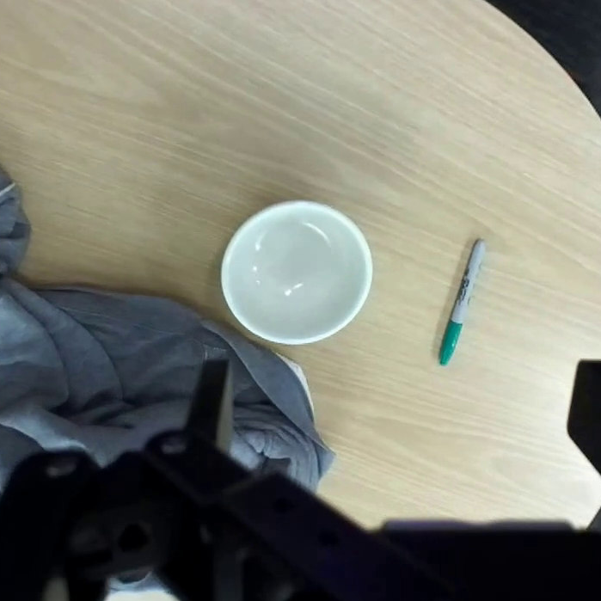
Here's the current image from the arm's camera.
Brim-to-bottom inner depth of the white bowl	51 mm
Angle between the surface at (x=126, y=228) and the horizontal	0 deg
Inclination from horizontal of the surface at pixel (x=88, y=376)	26 deg
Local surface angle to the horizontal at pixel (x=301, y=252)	3 deg
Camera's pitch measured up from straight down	23 deg
